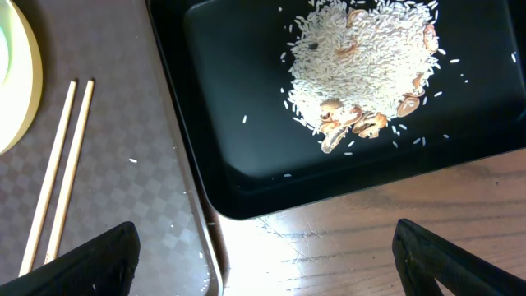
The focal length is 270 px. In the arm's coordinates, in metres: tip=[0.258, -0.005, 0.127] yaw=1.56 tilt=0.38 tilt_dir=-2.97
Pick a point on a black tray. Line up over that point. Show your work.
Black tray: at (223, 37)
Going straight down, the gripper lands at: (272, 178)
Error right in the image ~ -0.042 m
Error up in the image ~ 0.121 m
Image right, in the arm's axes = (cos(yaw), sin(yaw)) = (cos(1.56), sin(1.56)) = (0.011, 1.000)
Image up, in the arm's axes = (-sin(yaw), cos(yaw)) = (-1.000, 0.011)
Move = error right * image right + error up * image up = -0.042 * (0.011, 1.000) + 0.121 * (-1.000, 0.011) = (-0.121, -0.041) m
Target = tip + move = (0.258, -0.005) + (-0.121, -0.041) = (0.137, -0.046) m
Distance to move = sqrt((-0.121)**2 + (-0.041)**2) = 0.128 m
Lined up before the move (within 0.02 m)? 0.128 >= 0.02, so no
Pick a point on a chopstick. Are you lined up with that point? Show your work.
Chopstick: at (50, 176)
Going straight down, the gripper lands at: (272, 178)
Error right in the image ~ -0.209 m
Error up in the image ~ -0.002 m
Image right, in the arm's axes = (cos(yaw), sin(yaw)) = (cos(1.56), sin(1.56)) = (0.011, 1.000)
Image up, in the arm's axes = (-sin(yaw), cos(yaw)) = (-1.000, 0.011)
Move = error right * image right + error up * image up = -0.209 * (0.011, 1.000) + (-0.002) * (-1.000, 0.011) = (0.000, -0.209) m
Target = tip + move = (0.258, -0.005) + (0.000, -0.209) = (0.258, -0.214) m
Distance to move = sqrt(0.000**2 + (-0.209)**2) = 0.209 m
Lined up (within 0.02 m)? 0.209 >= 0.02, so no
